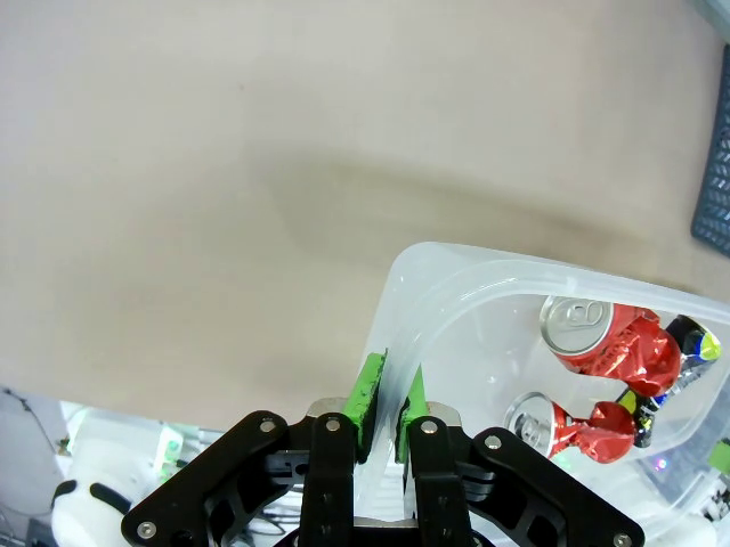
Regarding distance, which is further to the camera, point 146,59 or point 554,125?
point 554,125

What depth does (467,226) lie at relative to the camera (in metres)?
0.363

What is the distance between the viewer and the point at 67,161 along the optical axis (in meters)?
0.280

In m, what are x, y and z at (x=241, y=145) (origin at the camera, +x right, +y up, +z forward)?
(-0.098, 0.106, 0.305)

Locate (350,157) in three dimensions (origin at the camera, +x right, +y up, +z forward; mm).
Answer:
(-12, 98, 324)

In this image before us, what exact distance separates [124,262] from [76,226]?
0.189ft

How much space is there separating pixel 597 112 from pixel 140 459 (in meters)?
0.682

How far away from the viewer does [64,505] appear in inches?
13.38

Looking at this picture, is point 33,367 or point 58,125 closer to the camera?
point 58,125

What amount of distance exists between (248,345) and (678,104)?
0.538 meters

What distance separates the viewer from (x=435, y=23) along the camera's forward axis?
11.39 inches

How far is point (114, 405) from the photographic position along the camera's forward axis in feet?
1.240

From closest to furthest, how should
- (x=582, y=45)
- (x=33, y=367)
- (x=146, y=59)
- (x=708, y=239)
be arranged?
(x=146, y=59) < (x=582, y=45) < (x=33, y=367) < (x=708, y=239)

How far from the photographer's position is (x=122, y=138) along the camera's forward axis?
0.284 m

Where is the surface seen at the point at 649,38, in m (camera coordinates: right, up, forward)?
(0.304, 0.258, 0.311)

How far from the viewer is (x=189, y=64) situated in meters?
0.273

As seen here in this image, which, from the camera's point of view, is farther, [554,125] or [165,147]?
[554,125]

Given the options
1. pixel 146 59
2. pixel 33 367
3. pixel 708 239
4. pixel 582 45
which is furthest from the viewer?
pixel 708 239

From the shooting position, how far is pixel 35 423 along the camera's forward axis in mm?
1355

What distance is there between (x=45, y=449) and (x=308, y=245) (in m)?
1.991

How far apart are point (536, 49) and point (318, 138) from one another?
21.2 centimetres

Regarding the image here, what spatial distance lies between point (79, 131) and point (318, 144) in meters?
0.208

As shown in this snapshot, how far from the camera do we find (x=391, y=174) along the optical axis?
1.099 ft
